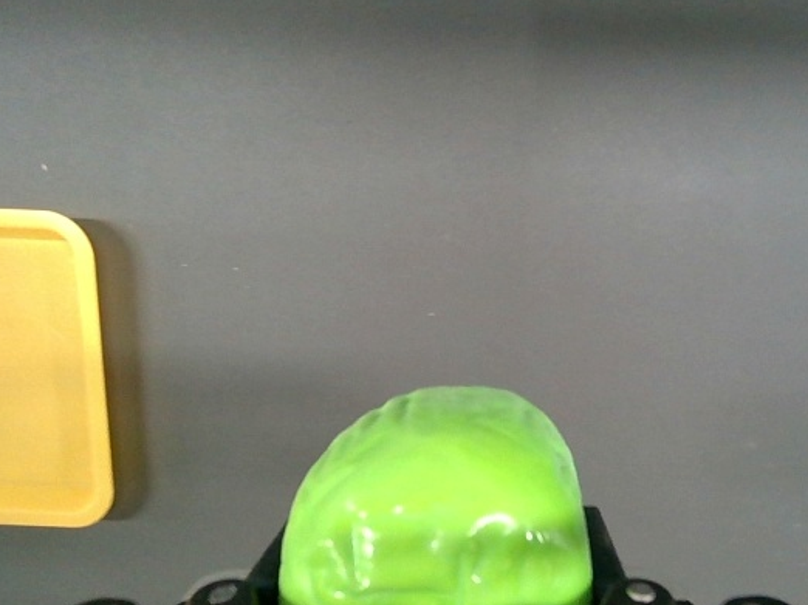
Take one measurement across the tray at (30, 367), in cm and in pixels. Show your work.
True size ≈ 26.8 cm
Edge pixels: (44, 212), (44, 525)
Size in the image = 525 − 212 = 313 px
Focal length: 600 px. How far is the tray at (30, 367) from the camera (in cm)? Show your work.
Depth = focal length × true size ÷ size in the image = 600 × 26.8 ÷ 313 = 51.4 cm
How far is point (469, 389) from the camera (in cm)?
16.1
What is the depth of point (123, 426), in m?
0.520
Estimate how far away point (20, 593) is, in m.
0.552
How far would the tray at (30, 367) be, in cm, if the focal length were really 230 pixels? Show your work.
Depth = focal length × true size ÷ size in the image = 230 × 26.8 ÷ 313 = 19.7 cm
